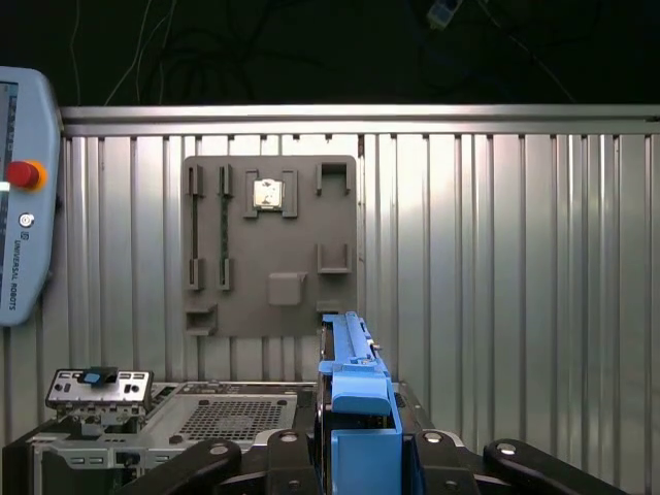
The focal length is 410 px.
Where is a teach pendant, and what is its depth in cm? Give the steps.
Pixel: (22, 196)
Endpoints: (30, 69), (30, 315)
Span in the image = 315 − 69 = 246 px
True span ≈ 28.3 cm
Distance = focal length × true span / span in the image = 410 × 28.3 / 246 = 47.2 cm
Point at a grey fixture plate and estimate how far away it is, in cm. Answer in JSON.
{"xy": [270, 248], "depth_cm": 49.1}
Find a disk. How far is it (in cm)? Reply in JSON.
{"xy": [351, 375], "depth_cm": 13.4}
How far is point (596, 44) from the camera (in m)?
1.348
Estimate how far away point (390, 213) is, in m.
0.504
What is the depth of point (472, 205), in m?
0.508
